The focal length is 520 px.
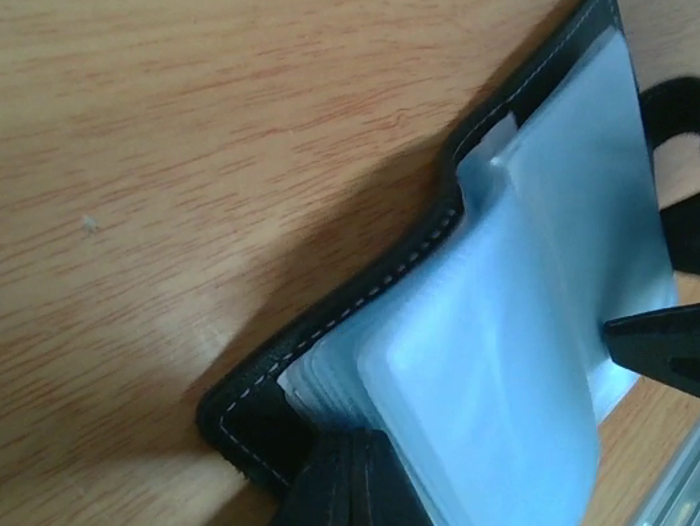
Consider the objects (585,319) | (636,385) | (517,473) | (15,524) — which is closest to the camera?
(15,524)

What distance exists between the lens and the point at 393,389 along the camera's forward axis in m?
0.09

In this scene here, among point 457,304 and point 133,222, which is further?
point 457,304

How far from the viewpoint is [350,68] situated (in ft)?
0.31

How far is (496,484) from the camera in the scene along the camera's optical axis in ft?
0.36

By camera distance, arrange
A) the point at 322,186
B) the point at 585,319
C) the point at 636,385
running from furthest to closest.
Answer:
the point at 636,385
the point at 585,319
the point at 322,186

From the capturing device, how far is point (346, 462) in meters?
0.08

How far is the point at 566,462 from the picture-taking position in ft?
0.43

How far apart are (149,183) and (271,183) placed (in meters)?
0.02

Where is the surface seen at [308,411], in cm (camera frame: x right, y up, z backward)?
(-0.7, -2.5, -8.7)

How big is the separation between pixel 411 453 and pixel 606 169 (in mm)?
96

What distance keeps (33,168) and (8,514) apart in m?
0.04

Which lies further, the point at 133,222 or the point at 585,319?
the point at 585,319

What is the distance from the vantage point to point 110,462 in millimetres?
74

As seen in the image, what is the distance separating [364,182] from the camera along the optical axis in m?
0.10

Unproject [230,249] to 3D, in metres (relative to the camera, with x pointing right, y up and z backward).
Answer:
(-0.019, 0.002, -0.083)

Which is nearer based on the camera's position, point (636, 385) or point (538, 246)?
point (538, 246)

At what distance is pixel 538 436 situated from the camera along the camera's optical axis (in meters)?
0.12

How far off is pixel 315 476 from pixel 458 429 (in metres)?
0.04

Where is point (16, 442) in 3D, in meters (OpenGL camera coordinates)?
(-0.043, -0.023, -0.066)

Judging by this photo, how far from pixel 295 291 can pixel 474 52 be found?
6.8cm

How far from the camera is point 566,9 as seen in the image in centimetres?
13.7
